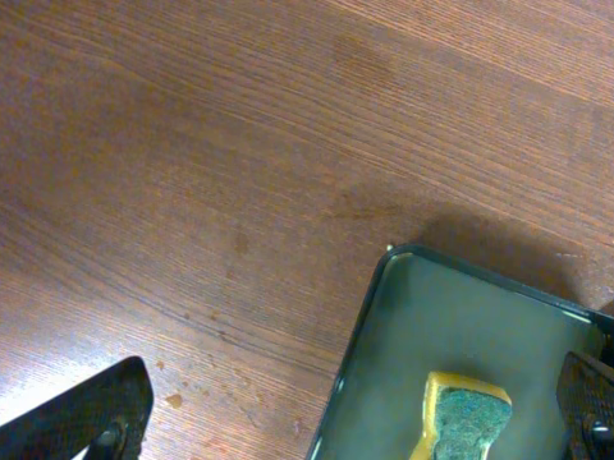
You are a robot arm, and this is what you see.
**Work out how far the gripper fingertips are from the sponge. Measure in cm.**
Approx. 21.7 centimetres

